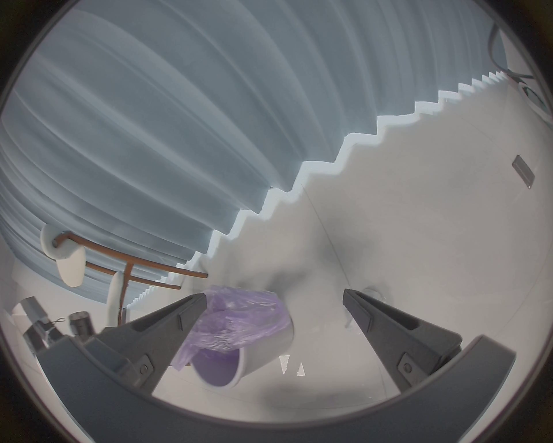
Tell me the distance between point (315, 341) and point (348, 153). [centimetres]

About 62.2 cm, straight-line.

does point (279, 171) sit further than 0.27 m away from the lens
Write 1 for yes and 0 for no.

1

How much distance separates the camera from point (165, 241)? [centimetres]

Looks like 69.7 cm.

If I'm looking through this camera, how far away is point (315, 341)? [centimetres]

It's roughly 33.5 cm from the lens.

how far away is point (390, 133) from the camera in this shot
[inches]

About 15.9 in.

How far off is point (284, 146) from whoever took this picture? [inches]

18.4 in, roughly.

